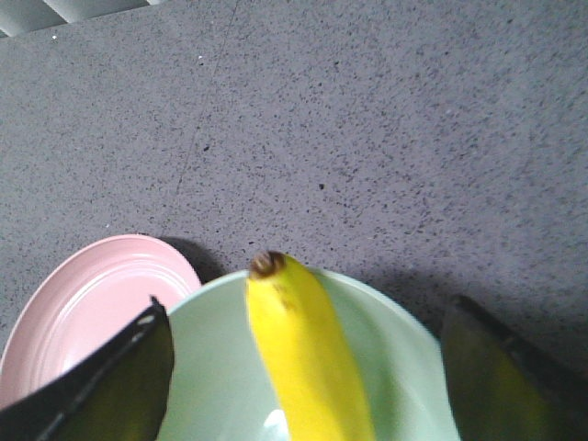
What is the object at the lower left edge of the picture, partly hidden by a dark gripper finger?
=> A pink plate or shallow dish
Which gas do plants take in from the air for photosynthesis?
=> Carbon dioxide
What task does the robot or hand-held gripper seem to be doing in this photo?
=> It seems to be picking up or putting down a piece of yellow fruit at a pale green dish.
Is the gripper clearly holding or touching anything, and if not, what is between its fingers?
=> It isn't clearly gripping anything, but a banana is between its two dark fingers.
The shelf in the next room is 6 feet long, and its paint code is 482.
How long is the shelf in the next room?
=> The shelf in the next room is 6 feet long.
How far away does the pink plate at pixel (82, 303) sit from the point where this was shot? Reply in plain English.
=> Roughly 39 centimeters from the viewpoint.
